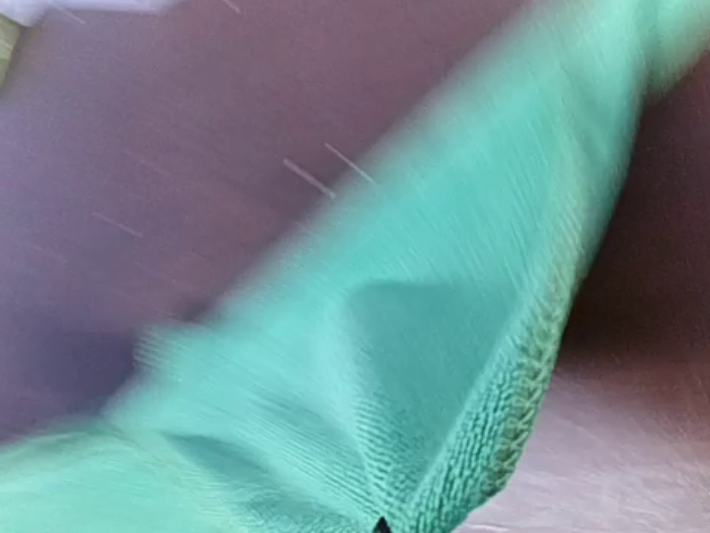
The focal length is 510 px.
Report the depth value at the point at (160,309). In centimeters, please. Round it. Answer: 32 cm
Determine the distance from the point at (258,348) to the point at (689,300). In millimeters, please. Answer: 198 mm
